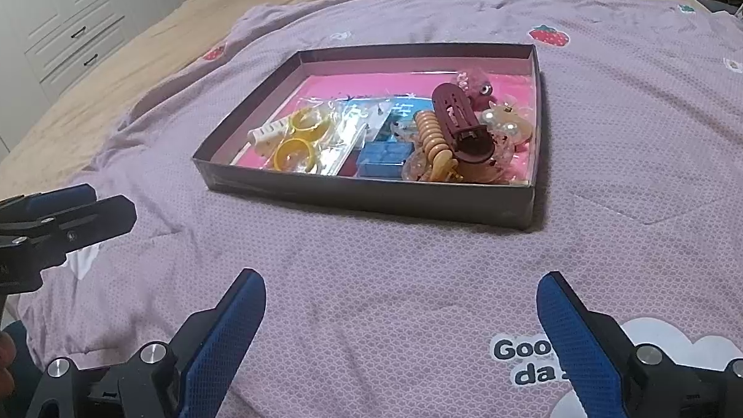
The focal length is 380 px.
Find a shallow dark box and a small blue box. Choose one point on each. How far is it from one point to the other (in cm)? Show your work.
Shallow dark box: at (501, 205), depth ~ 24.2 cm
Small blue box: at (381, 158), depth ~ 28.9 cm
Offset in the image plane ~ 8.7 cm
Depth offset = 28.9 - 24.2 = 4.7 cm
Straight-line distance = sqrt(offset in the image plane**2 + depth offset**2) = sqrt(8.7**2 + 4.7**2) = 9.9 cm
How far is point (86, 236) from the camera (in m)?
0.12
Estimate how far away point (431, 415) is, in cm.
17.0
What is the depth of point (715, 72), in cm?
33.7
